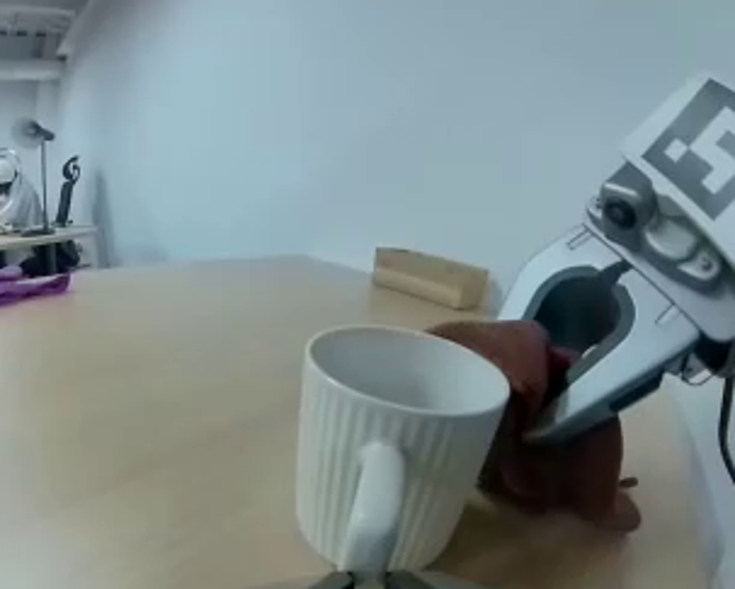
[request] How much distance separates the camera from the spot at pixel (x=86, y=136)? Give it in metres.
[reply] 2.47
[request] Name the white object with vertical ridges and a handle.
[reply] It is a mug.
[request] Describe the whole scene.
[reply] A white mug is in the foreground over a light wooden table, with a reddish-brown item and a tan block behind it. A gray and white robotic gripper with a black-and-white marker reaches in from the right. A plain pale wall stands behind the table, and a lamp and other items are visible in the far left background.
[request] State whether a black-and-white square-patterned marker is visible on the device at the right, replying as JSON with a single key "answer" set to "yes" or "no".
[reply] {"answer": "yes"}
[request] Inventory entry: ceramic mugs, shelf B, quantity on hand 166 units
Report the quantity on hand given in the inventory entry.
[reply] The quantity on hand is 166 units.
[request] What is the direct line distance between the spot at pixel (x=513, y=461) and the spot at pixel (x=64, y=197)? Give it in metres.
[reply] 3.37
